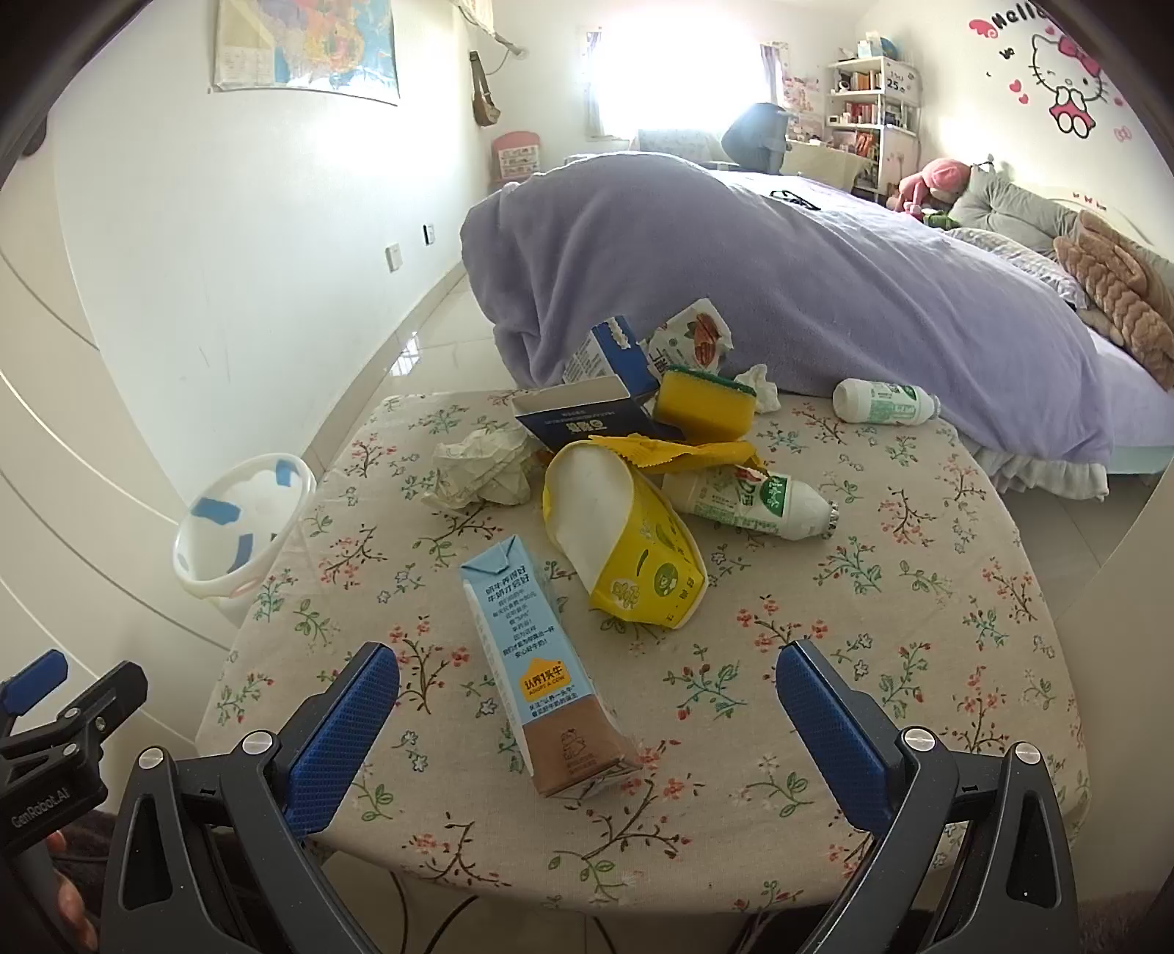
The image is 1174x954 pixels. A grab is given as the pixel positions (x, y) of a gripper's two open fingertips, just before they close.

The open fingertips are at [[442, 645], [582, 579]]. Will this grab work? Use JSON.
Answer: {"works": true}

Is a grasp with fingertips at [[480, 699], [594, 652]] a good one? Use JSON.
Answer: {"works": true}

